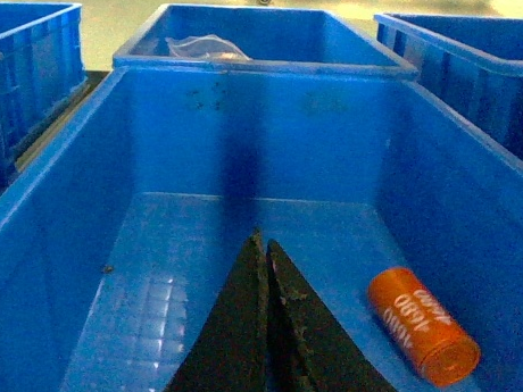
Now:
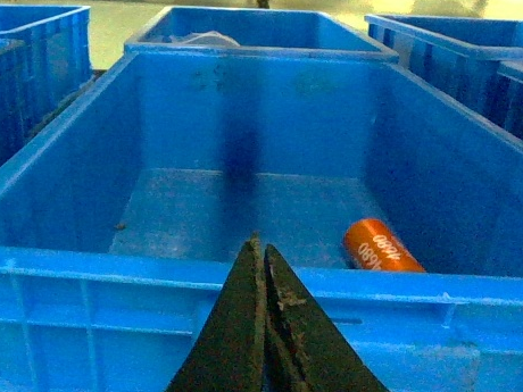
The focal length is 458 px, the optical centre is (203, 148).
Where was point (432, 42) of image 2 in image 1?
[450, 51]
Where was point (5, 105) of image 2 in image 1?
out of view
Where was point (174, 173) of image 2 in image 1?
[169, 198]
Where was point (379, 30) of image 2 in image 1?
[389, 31]
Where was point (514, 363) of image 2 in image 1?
out of view
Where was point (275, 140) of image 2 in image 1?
[280, 163]
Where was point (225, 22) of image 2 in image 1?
[225, 22]
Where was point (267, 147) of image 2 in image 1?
[271, 170]
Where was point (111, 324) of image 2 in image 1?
out of view
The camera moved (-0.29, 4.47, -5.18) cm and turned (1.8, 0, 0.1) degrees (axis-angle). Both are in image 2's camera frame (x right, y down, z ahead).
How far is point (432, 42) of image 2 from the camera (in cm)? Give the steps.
Same point in image 1: (450, 51)
Lens distortion: small
Corrected for the turn = (450, 51) rotated by (-1.8, 0, -0.1) degrees = (448, 66)
Disparity in y = 66 - 42 = 24 px
Pixels from centre = 66 - 148 = -82 px
Depth = (focal length * move down - pixels from centre * move ahead) / disparity = (458 * 4.47 - (-82) * (-5.18)) / 24 = (2047.26 - 424.76) / 24 = 1622.5 / 24 = 67.6 cm
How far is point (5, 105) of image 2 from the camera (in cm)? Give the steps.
Same point in image 1: out of view, so can't triangulate
Depth ≈ 55.4 cm
